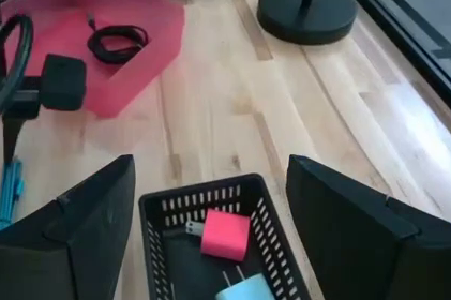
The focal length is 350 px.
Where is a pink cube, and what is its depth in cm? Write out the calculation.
Pixel: (224, 235)
Edges: (185, 225), (248, 241)
Apparent size = √((248 − 185)² + (241 − 225)²) = 65 px
Physical size ≈ 6.0 cm
Distance = focal length × physical size ÷ apparent size = 350 × 6.0 ÷ 65 = 32.3 cm
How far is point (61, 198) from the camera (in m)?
0.073
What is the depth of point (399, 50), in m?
0.512
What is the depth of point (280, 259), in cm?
28.4
